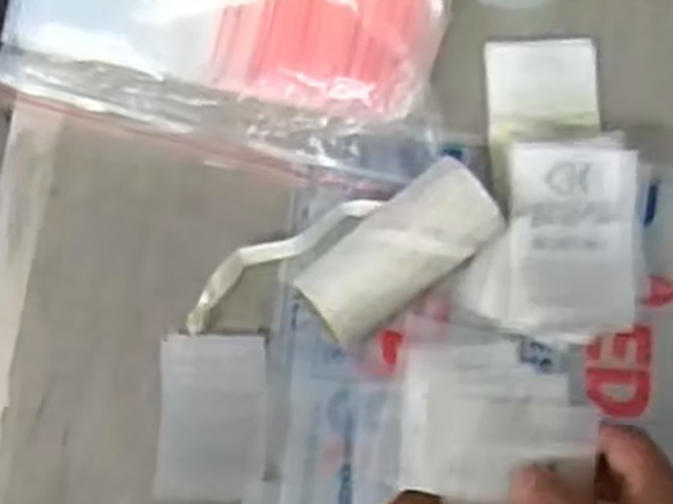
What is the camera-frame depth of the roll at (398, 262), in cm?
54.0
